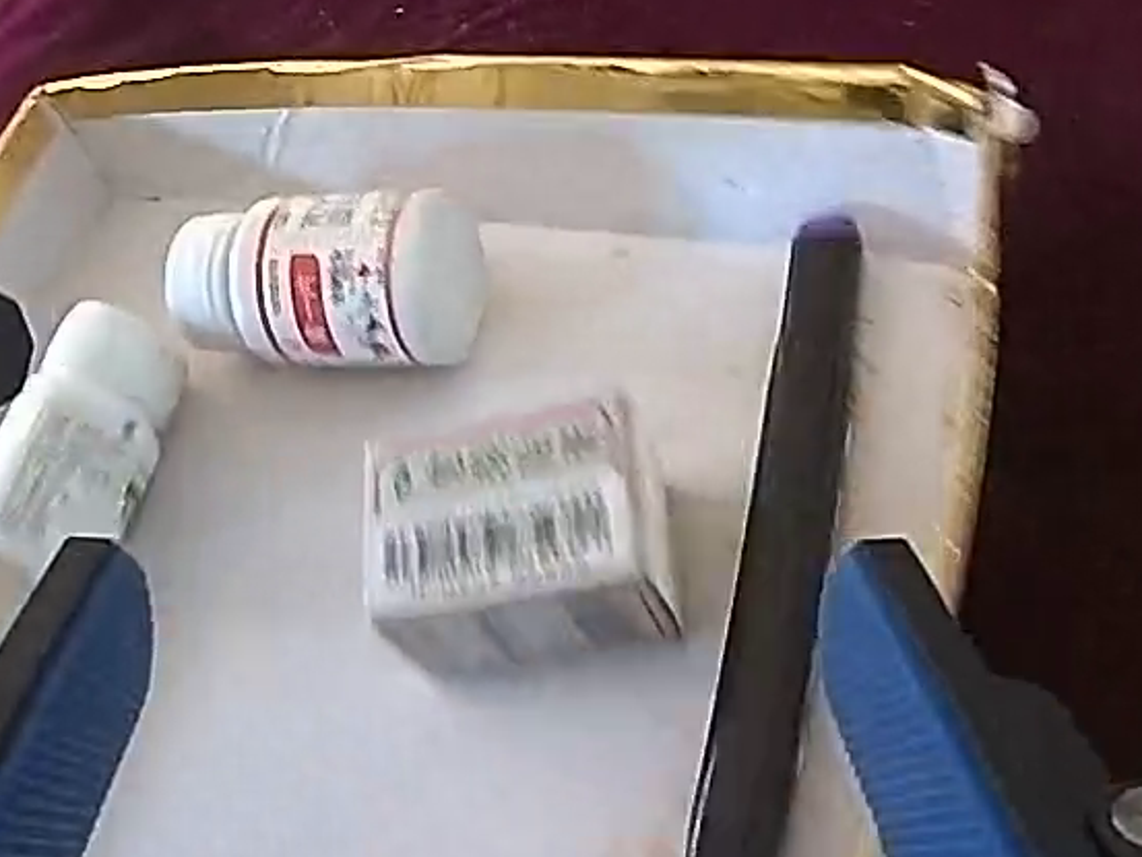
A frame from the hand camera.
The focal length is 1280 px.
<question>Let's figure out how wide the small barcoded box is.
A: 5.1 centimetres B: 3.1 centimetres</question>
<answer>A: 5.1 centimetres</answer>
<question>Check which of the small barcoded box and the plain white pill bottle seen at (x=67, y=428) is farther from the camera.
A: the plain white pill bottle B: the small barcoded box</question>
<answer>A: the plain white pill bottle</answer>
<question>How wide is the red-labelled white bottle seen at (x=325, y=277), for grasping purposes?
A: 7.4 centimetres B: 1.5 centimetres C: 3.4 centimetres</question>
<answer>C: 3.4 centimetres</answer>
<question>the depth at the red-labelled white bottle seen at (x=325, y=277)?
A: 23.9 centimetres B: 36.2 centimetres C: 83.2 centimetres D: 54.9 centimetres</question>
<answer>A: 23.9 centimetres</answer>
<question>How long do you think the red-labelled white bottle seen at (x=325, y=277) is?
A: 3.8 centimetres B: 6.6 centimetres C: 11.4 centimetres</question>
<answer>B: 6.6 centimetres</answer>
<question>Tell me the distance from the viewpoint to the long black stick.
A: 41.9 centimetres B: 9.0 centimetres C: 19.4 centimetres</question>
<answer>C: 19.4 centimetres</answer>
